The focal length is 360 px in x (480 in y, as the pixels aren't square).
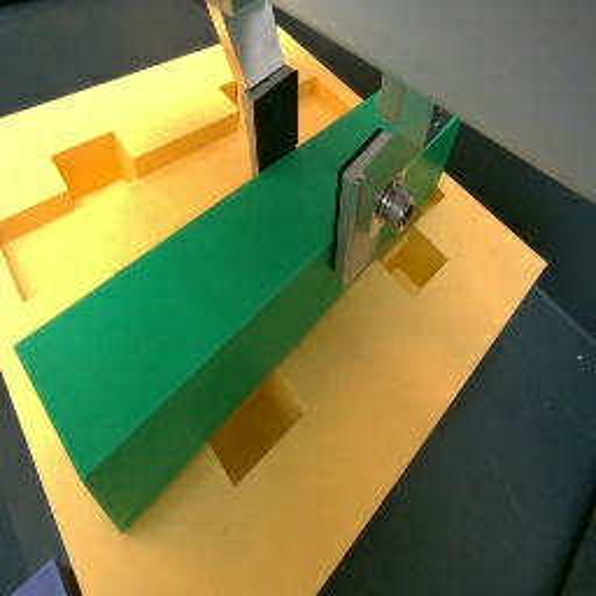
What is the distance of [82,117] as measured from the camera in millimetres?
201

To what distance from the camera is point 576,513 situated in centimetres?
19.0

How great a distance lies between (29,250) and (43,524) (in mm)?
92

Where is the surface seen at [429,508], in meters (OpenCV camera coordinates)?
(0.069, 0.080, 0.181)

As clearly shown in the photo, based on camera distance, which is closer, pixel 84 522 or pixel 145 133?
pixel 84 522

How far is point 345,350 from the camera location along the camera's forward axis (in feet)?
0.501

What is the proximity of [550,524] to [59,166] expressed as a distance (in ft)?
0.957

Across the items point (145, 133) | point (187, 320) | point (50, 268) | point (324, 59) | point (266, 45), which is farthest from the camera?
point (324, 59)

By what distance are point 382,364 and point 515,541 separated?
0.106 m

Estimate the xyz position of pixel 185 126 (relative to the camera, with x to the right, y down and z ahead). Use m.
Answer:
(-0.062, -0.074, 0.210)

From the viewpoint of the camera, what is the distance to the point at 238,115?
0.741ft

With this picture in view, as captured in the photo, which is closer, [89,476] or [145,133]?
[89,476]

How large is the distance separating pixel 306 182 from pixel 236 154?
3.76 inches

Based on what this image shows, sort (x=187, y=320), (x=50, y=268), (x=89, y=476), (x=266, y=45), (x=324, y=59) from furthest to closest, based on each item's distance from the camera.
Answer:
1. (x=324, y=59)
2. (x=50, y=268)
3. (x=266, y=45)
4. (x=187, y=320)
5. (x=89, y=476)

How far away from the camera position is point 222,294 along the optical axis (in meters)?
0.110

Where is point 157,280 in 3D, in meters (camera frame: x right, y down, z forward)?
(-0.041, -0.004, 0.109)

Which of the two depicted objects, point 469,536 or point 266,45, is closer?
point 266,45

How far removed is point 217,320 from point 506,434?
0.604 ft

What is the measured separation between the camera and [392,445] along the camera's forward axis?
135 mm

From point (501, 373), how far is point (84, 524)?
0.742 ft

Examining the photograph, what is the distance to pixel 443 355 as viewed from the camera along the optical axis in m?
0.158

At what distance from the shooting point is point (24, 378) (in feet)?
0.425

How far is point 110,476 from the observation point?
89mm
